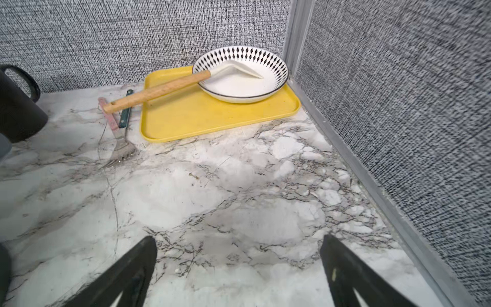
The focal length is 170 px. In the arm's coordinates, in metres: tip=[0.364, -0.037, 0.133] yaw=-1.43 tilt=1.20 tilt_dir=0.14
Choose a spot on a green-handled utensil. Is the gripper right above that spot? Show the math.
Green-handled utensil: pixel (125, 117)
Spot straight below the gripper: (239, 280)
Offset right in the image ≈ -0.219 m
Offset up in the image ≈ 0.232 m
Image right, in the arm's axes = (cos(yaw), sin(yaw)) = (cos(-1.43), sin(-1.43)) = (0.140, -0.990)
Image up, in the arm's axes = (-sin(yaw), cos(yaw)) = (0.990, 0.140)
Move = offset right * image right + offset up * image up = -0.219 * (0.140, -0.990) + 0.232 * (0.990, 0.140) = (0.199, 0.249) m
New position = tip + move = (0.364, -0.037) + (0.199, 0.249) = (0.563, 0.212) m
Length of the move = sqrt(0.199^2 + 0.249^2) = 0.319 m
Lined up (within 0.02 m)? 0.319 >= 0.02, so no
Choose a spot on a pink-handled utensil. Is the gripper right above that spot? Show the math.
Pink-handled utensil: pixel (110, 120)
Spot straight below the gripper: (239, 280)
Offset right in the image ≈ -0.243 m
Offset up in the image ≈ 0.224 m
Image right, in the arm's axes = (cos(yaw), sin(yaw)) = (cos(-1.43), sin(-1.43)) = (0.140, -0.990)
Image up, in the arm's axes = (-sin(yaw), cos(yaw)) = (0.990, 0.140)
Move = offset right * image right + offset up * image up = -0.243 * (0.140, -0.990) + 0.224 * (0.990, 0.140) = (0.188, 0.272) m
New position = tip + move = (0.364, -0.037) + (0.188, 0.272) = (0.552, 0.235) m
Length of the move = sqrt(0.188^2 + 0.272^2) = 0.331 m
Lined up (within 0.02 m)? 0.331 >= 0.02, so no
